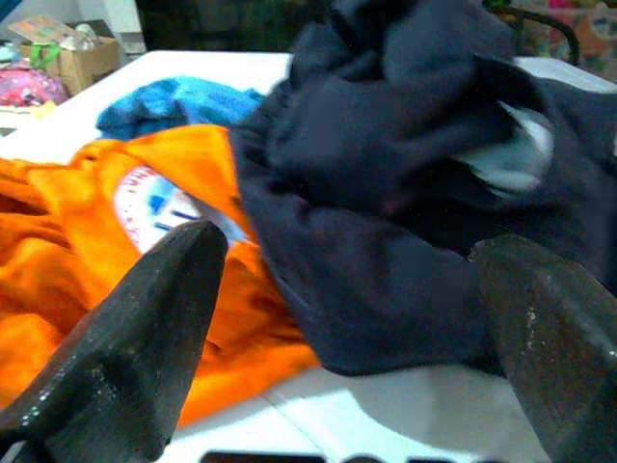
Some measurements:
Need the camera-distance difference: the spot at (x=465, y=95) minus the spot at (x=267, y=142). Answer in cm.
-3.0
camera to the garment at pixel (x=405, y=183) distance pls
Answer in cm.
14.1
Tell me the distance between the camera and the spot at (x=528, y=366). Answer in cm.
7.8
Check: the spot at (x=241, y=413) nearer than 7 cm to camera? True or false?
False
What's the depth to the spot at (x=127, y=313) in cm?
6.3
